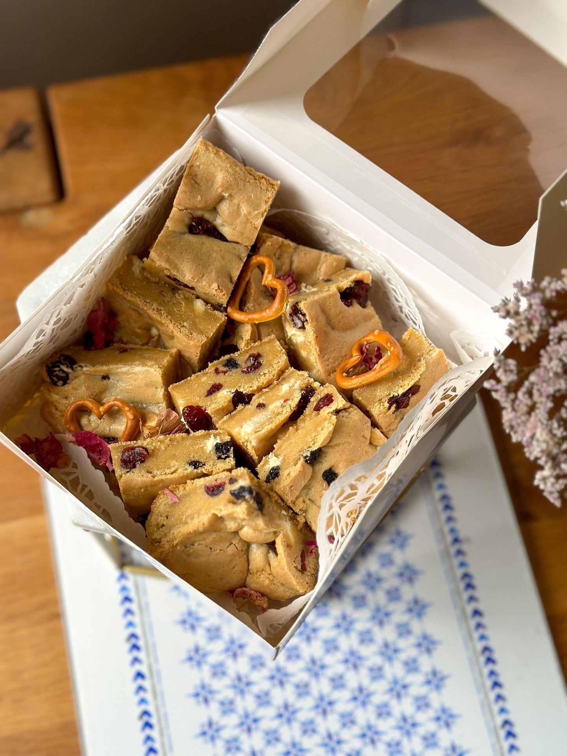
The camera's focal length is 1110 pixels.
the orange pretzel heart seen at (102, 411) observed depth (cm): 48.9
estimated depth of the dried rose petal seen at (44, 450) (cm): 48.7
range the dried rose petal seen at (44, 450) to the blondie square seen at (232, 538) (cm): 9.2
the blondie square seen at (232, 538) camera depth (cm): 47.2
